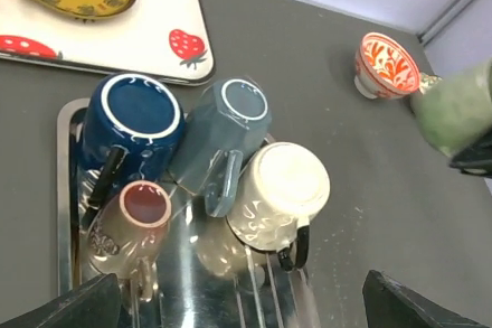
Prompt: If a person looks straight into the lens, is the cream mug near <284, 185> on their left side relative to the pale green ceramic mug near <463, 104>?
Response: no

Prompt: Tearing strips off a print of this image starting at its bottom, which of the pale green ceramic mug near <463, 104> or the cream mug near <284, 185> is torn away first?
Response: the cream mug

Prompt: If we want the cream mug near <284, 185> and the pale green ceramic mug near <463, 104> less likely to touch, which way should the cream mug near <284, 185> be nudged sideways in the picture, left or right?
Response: left

